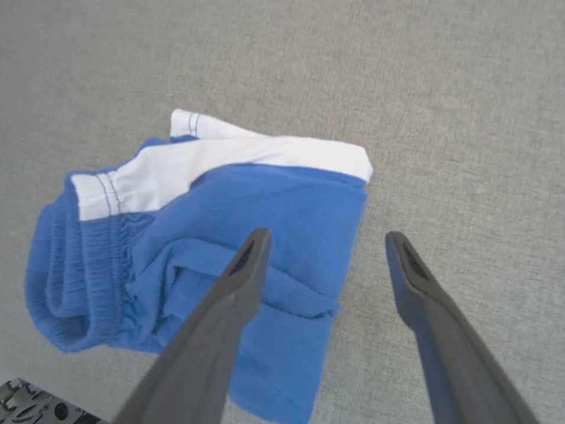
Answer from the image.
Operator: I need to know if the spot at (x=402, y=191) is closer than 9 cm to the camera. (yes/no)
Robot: No.
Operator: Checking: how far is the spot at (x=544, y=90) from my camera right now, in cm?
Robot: ~15.8 cm.
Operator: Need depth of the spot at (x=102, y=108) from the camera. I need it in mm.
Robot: ~228 mm.
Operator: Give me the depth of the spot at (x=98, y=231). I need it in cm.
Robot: ~15.5 cm.
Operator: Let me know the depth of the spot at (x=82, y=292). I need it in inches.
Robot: ~6.1 in.
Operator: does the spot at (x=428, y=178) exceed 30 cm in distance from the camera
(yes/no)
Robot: No.
